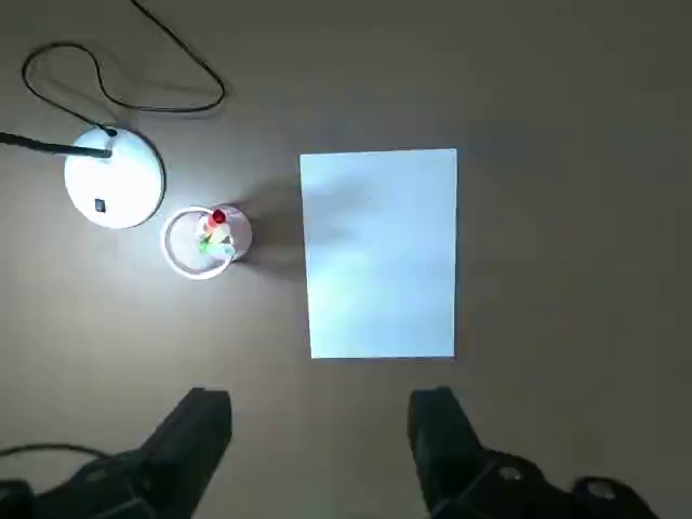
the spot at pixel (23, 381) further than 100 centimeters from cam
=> No
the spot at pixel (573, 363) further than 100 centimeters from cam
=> No
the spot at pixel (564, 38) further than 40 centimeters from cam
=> Yes
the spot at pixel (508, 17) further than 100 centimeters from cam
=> No
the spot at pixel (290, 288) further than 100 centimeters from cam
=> No
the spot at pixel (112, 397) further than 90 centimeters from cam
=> No
